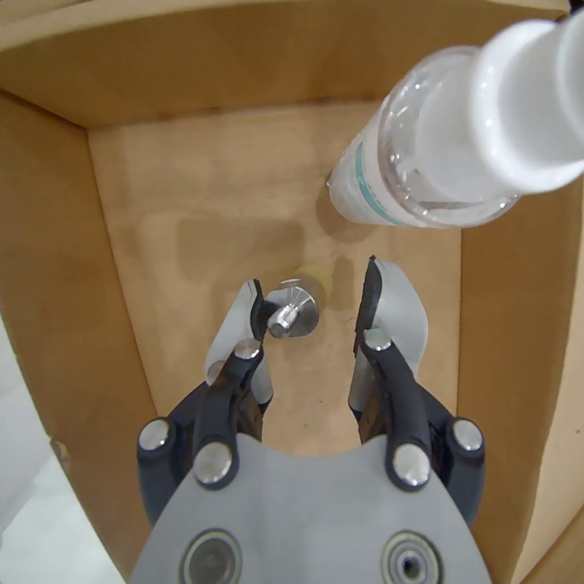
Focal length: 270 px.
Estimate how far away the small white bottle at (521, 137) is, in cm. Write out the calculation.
True size ≈ 2.4 cm
Endpoints: (488, 42), (541, 192)
Size in the image = √((541 - 488)² + (192 - 42)²) = 159 px
Distance = focal length × true size / size in the image = 270 × 2.4 / 159 = 4.1 cm
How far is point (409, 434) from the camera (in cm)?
6.2
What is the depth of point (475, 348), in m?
0.162
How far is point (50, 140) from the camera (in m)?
0.107
